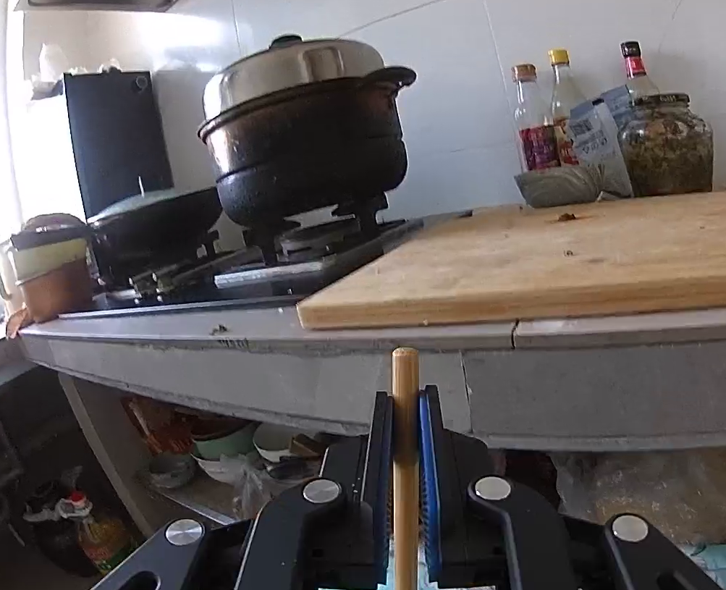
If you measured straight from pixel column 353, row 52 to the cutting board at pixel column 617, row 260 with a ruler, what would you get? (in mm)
425 mm.
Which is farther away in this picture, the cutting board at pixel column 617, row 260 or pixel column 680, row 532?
Pixel column 680, row 532.
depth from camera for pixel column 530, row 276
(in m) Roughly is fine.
0.26 m.
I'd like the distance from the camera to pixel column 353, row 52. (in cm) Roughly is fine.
51 cm.
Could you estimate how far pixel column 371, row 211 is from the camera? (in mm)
587 mm.
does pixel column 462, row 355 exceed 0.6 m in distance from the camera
Nope.
